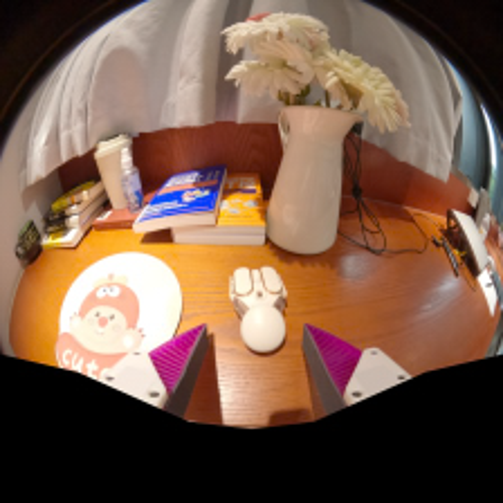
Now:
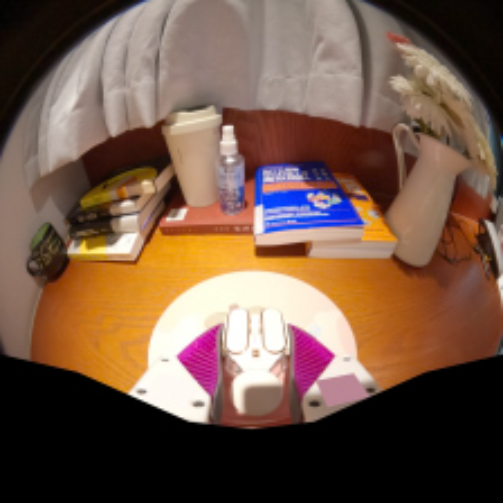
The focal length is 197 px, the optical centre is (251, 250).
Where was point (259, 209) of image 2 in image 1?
[146, 207]
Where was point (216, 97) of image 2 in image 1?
[129, 126]
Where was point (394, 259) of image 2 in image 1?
[270, 246]
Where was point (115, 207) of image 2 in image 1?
[68, 209]
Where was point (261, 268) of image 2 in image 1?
[137, 250]
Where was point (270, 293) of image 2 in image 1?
[135, 267]
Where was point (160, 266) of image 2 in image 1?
[86, 250]
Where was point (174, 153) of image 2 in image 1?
[101, 171]
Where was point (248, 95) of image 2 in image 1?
[150, 120]
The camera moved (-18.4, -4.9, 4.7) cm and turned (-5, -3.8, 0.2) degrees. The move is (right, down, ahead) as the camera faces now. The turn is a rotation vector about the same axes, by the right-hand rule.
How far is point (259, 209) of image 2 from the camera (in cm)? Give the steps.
Same point in image 1: (146, 207)
Lens distortion: too large to triangulate
Depth ~ 27.5 cm
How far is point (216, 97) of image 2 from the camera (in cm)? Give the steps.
Same point in image 1: (129, 126)
Lens distortion: too large to triangulate
Depth ~ 22.5 cm
